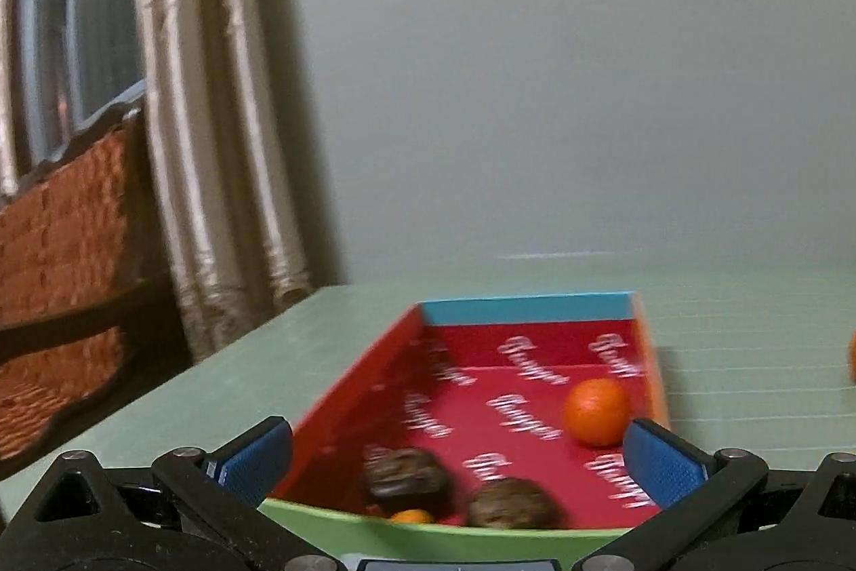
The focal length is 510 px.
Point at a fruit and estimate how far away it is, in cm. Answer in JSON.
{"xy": [597, 405], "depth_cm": 27.8}
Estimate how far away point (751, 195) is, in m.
0.536
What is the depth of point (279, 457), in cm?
12.5
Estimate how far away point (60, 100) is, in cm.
144.6
